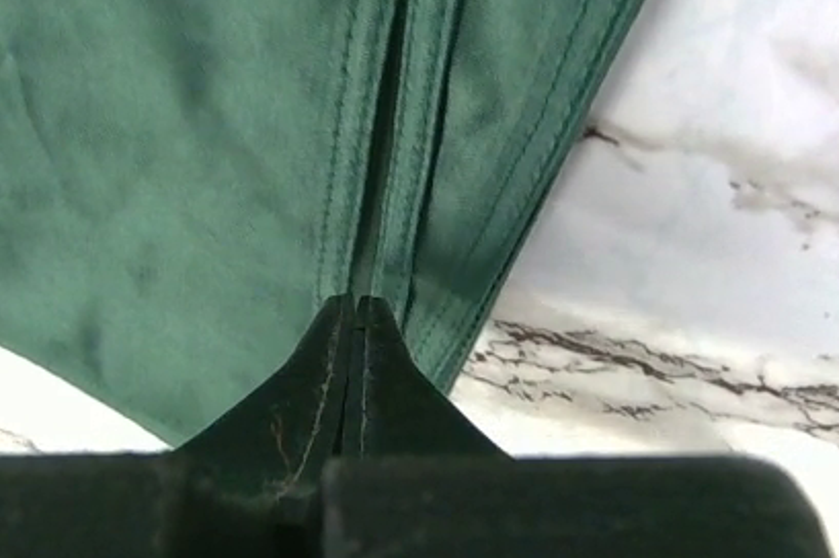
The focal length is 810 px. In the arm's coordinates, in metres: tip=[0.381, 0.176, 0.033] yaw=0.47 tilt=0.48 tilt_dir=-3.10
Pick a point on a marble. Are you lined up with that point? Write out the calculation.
Marble: pixel (780, 265)
Where the gripper would land: (384, 278)
Offset right in the image ~ 0.066 m
Offset up in the image ~ 0.022 m
Image right, in the arm's axes = (cos(yaw), sin(yaw)) = (cos(0.47), sin(0.47)) = (0.892, 0.453)
Image up, in the arm's axes = (-sin(yaw), cos(yaw)) = (-0.453, 0.892)
Move = offset right * image right + offset up * image up = 0.066 * (0.892, 0.453) + 0.022 * (-0.453, 0.892) = (0.049, 0.050) m
Target = tip + move = (0.381, 0.176) + (0.049, 0.050) = (0.430, 0.226) m
Length of the move = sqrt(0.049**2 + 0.050**2) = 0.070 m
Lined up (within 0.02 m)? 0.070 >= 0.02, so no
